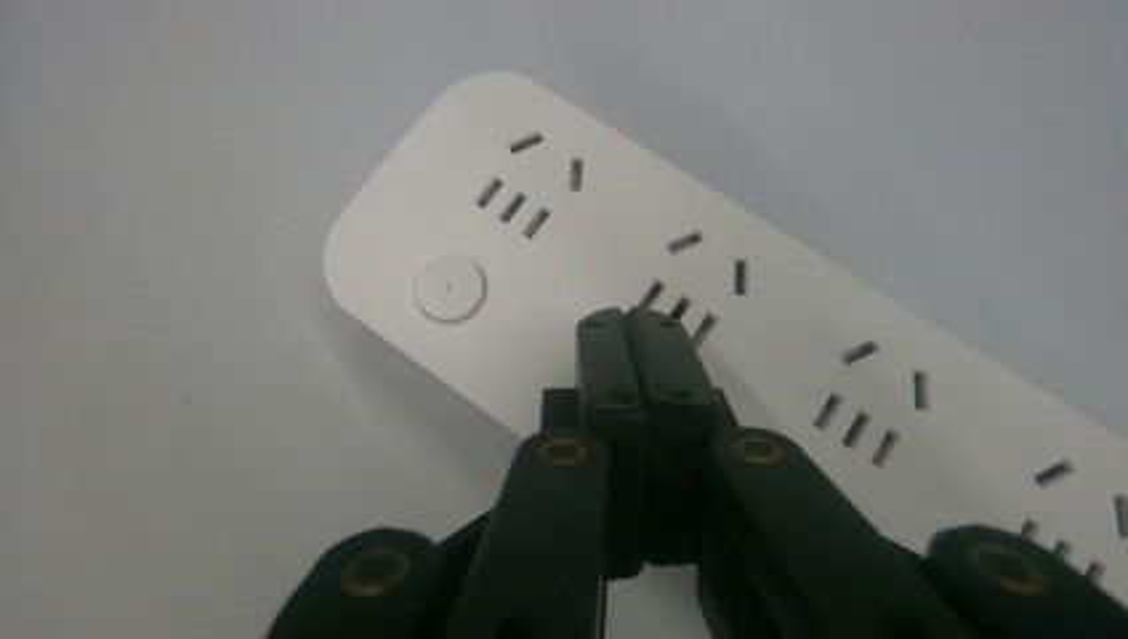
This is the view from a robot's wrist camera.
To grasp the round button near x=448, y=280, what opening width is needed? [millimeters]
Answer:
15 millimeters
